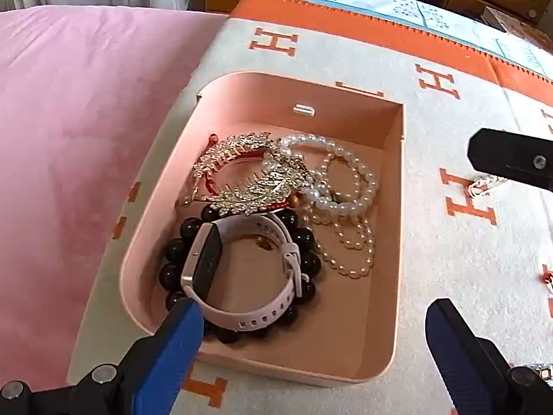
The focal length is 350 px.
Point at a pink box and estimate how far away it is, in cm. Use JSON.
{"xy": [342, 337], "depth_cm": 18.7}
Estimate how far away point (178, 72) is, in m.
0.473
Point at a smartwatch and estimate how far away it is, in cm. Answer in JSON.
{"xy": [202, 259], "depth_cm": 17.2}
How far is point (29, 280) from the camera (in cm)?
28.2
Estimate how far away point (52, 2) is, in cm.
92.5
